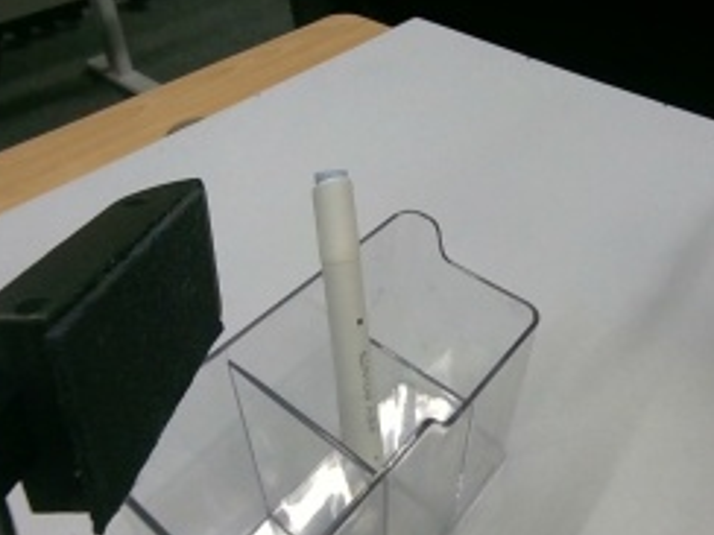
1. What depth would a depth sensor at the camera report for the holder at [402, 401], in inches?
around 8.4 inches
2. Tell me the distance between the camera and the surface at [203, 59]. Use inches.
around 76.1 inches
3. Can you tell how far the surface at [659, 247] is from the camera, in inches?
around 14.2 inches
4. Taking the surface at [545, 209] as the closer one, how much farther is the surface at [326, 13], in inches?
around 40.8 inches
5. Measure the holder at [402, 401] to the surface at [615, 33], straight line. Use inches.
around 31.6 inches
